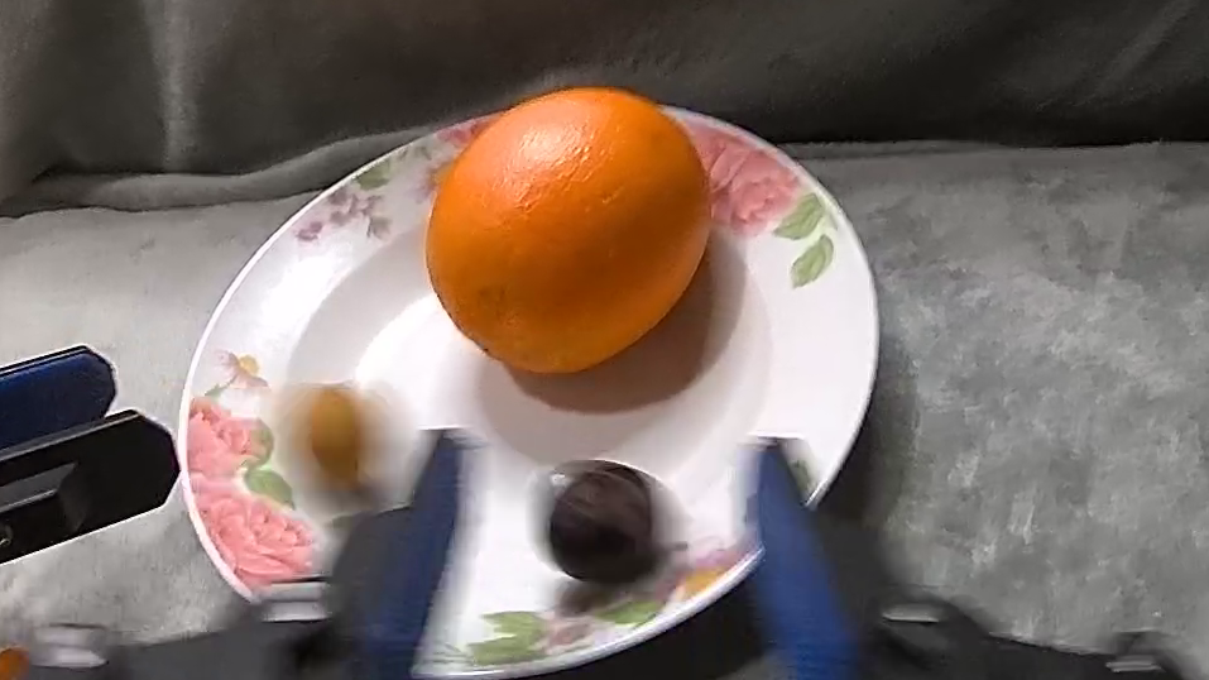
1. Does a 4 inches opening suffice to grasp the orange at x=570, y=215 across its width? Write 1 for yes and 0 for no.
1
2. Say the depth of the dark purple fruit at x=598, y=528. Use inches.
Somewhere near 5 inches.
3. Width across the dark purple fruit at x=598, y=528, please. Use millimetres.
That'd be about 20 millimetres.
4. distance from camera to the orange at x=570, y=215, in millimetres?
I'd say 169 millimetres.
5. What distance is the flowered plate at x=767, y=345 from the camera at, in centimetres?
18 centimetres or so.
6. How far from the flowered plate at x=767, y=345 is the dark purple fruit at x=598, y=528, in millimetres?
Straight line: 69 millimetres.
